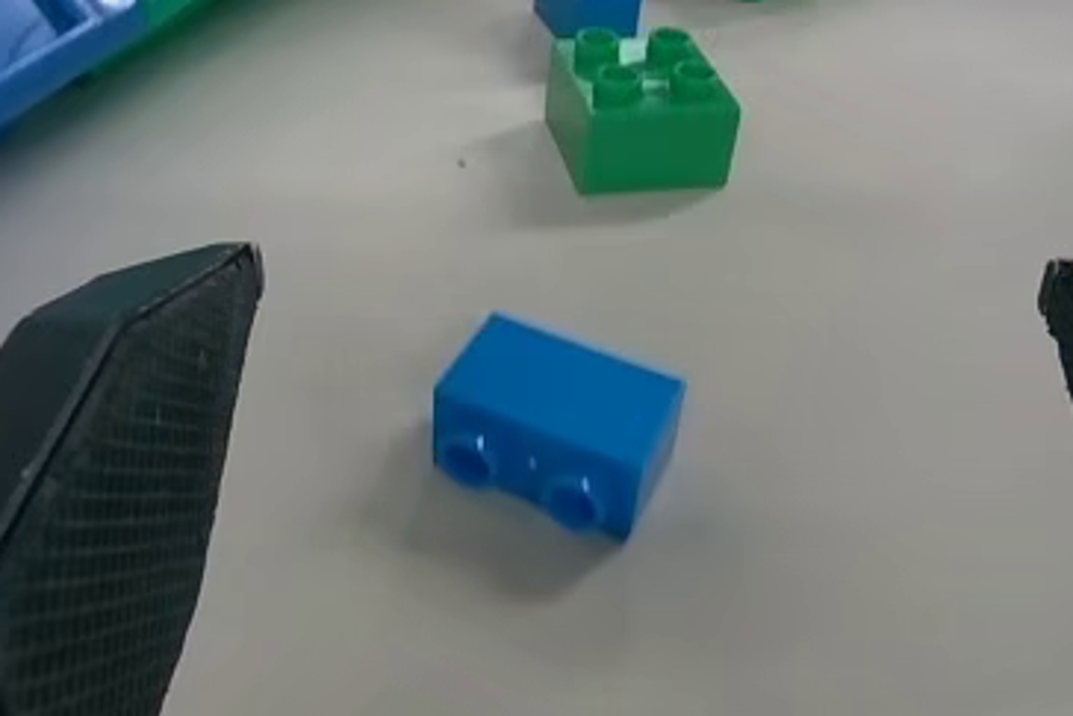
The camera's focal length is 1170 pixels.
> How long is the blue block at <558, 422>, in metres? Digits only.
0.033
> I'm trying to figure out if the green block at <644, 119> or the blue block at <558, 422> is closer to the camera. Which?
blue block
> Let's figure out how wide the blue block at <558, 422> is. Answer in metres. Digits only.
0.023
